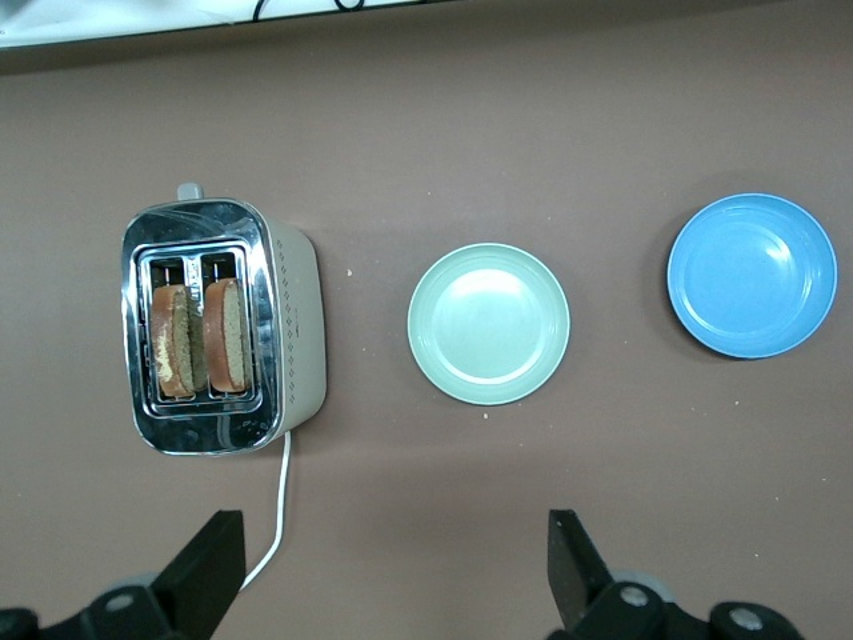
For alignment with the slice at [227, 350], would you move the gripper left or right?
Pretty sure it's left.
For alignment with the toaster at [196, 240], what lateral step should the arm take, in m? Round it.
Maybe 0.21 metres left.
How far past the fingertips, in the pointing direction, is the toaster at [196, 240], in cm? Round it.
Approx. 34 centimetres.
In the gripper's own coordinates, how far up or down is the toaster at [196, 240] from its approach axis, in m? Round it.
You'd move 0.11 metres up.
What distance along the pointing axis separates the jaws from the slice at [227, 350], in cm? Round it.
About 29 centimetres, forward only.
